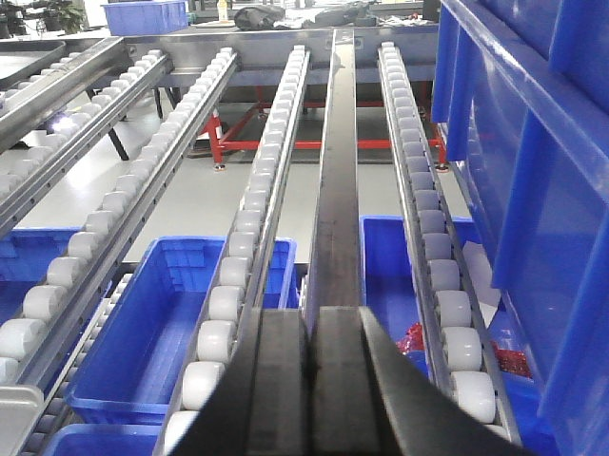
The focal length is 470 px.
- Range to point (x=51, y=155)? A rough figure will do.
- 64cm.
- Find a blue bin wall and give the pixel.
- (x=533, y=190)
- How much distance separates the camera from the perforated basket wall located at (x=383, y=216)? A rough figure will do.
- Not in this picture.
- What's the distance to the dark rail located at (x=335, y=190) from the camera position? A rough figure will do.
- 46cm.
